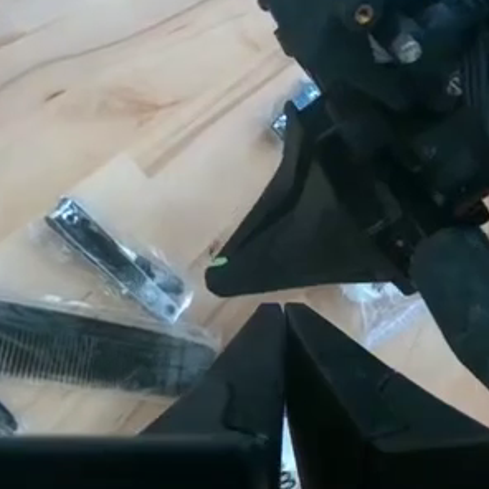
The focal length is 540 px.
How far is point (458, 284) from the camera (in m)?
0.128
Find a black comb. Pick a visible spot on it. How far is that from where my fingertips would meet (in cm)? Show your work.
Where the fingertips would meet: pixel (290, 325), depth ≈ 11.0 cm
Black comb: pixel (4, 339), depth ≈ 22.5 cm
Forward = object depth - fingertip depth = 22.5 - 11.0 = 11.5 cm
Right of the fingertips ≈ -11.0 cm
Down from the fingertips ≈ 2.6 cm
Straight-line distance = √(forward² + right² + down²) = √(11.5² + (-11.0)² + 2.6²) = 16.1 cm
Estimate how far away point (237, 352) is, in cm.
7.9
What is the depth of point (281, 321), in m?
0.094
